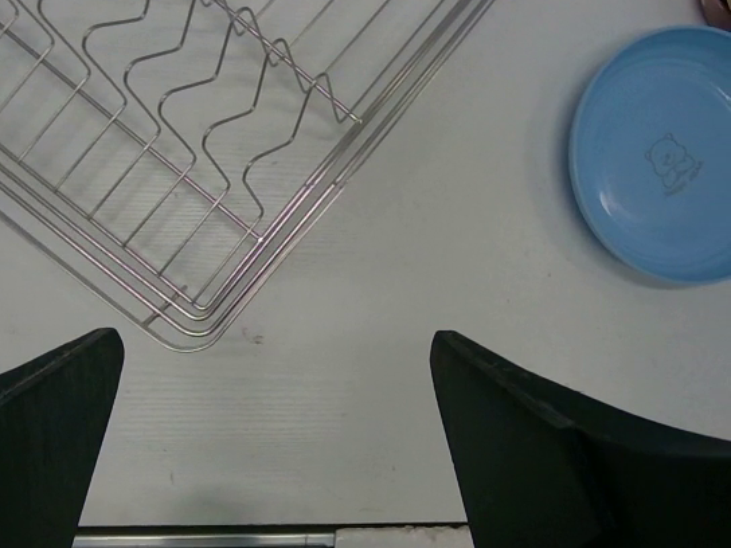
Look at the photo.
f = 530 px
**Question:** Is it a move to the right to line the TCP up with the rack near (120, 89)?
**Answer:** No

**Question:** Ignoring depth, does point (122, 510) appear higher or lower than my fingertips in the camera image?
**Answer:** Lower

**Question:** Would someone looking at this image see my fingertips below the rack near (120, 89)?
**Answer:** Yes

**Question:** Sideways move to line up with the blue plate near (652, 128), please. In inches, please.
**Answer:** 11.2 inches to the right

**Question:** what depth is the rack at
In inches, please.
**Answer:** 14.3 inches

